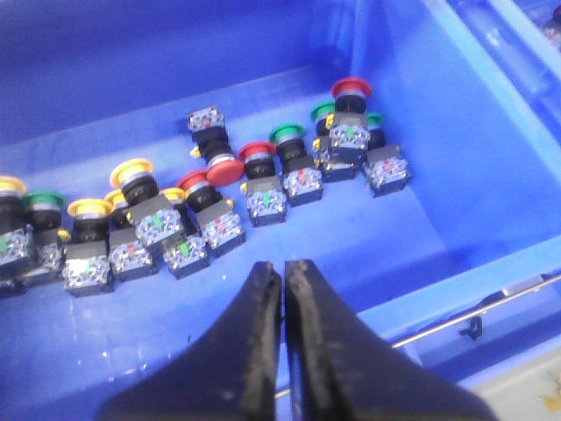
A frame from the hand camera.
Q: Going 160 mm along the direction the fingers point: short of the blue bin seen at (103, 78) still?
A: Yes.
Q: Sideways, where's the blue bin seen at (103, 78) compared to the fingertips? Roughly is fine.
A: 16 cm to the left.
